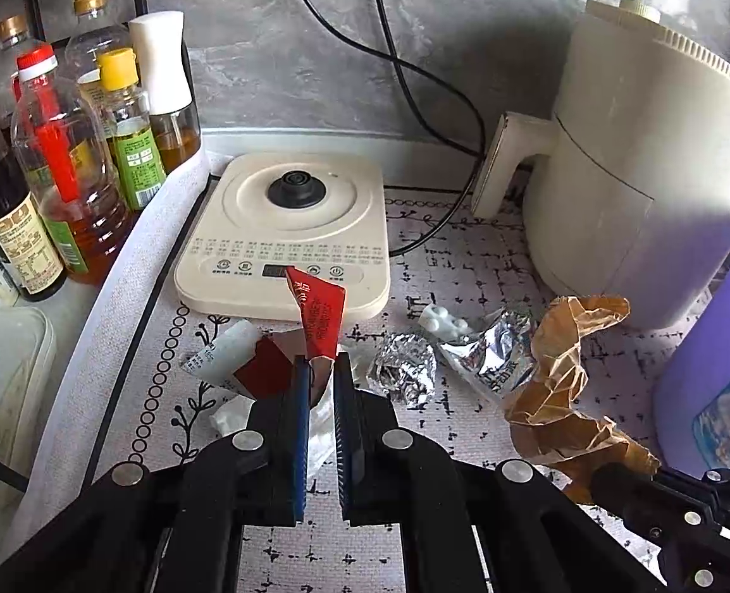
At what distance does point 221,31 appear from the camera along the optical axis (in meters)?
0.318

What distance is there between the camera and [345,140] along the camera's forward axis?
41.3 centimetres

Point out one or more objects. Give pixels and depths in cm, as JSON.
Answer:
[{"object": "red sachet wrapper", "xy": [320, 316], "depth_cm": 12.7}, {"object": "cream induction cooker", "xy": [286, 234], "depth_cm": 32.4}, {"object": "patterned mat", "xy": [317, 588], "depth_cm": 17.3}]

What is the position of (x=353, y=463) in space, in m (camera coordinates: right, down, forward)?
(-0.002, 0.035, 0.077)

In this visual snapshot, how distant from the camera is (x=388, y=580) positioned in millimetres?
180

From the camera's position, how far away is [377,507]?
0.234ft

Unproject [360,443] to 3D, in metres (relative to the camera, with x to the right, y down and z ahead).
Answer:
(0.000, 0.032, 0.082)

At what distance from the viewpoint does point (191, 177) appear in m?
0.372

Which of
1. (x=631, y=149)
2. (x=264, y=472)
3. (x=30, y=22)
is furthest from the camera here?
(x=30, y=22)

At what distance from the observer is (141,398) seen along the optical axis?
23.7 centimetres

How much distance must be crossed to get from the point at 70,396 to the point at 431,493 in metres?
0.247

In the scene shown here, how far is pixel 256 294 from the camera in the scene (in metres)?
0.276

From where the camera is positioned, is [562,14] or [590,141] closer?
[590,141]

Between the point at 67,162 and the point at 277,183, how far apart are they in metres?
0.201

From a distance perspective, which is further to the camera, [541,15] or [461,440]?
[541,15]

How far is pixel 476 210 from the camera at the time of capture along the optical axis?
1.199 ft

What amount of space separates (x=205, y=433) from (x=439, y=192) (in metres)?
0.350

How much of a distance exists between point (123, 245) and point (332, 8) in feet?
1.010
